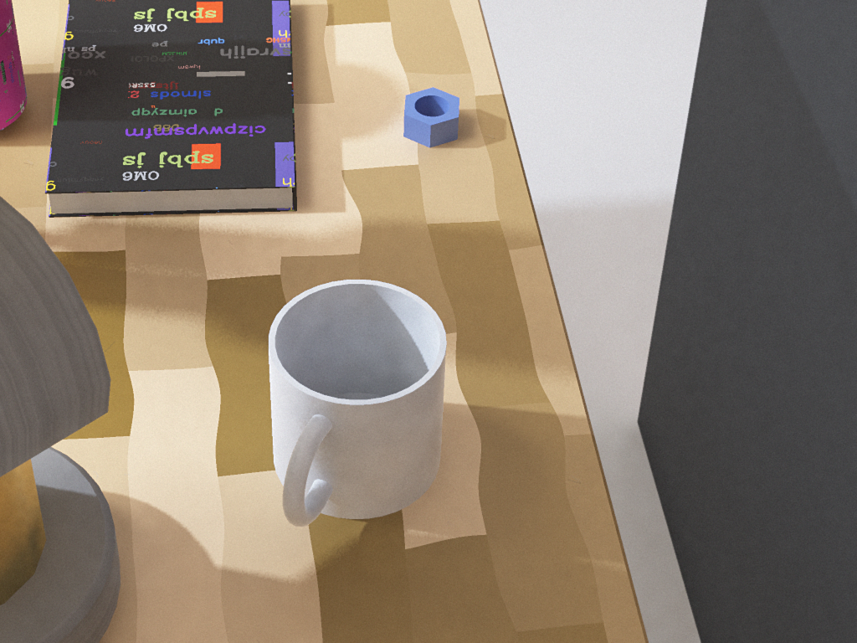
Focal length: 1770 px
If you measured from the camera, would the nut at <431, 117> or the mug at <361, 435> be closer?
The mug
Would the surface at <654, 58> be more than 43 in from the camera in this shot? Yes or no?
Yes
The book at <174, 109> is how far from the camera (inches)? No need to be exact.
Approximately 41 in
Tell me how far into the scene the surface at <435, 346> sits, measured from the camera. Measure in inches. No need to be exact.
Approximately 33 in
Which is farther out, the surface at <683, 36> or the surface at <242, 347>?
The surface at <683, 36>
